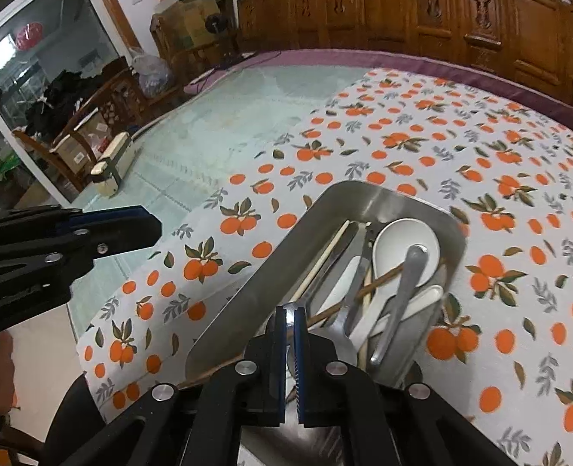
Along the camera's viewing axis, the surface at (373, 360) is 6.4 in out.
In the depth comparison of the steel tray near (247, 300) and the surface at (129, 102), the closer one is the steel tray near (247, 300).
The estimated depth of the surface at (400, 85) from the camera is 17.3 in.
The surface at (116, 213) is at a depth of 5.3 in.
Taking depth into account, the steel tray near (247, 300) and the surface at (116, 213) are 4.4 in apart.
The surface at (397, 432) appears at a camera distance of 2.3 in.
